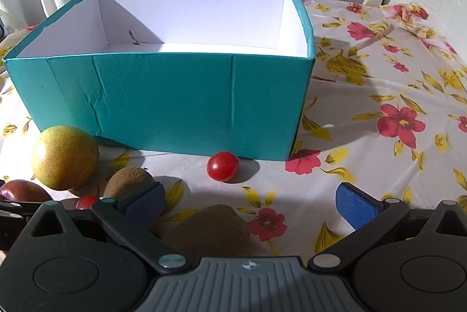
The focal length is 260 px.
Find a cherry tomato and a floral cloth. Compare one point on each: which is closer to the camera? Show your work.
Cherry tomato: pixel (223, 163), depth ≈ 21.2 cm
Floral cloth: pixel (397, 117), depth ≈ 29.5 cm
Depths: 21.2 < 29.5
Closer: cherry tomato
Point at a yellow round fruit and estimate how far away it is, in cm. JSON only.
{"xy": [66, 155], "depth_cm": 17.3}
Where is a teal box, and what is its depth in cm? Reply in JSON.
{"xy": [194, 65], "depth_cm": 16.6}
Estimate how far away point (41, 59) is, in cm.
15.8
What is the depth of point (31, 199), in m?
0.138
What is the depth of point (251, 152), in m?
0.232
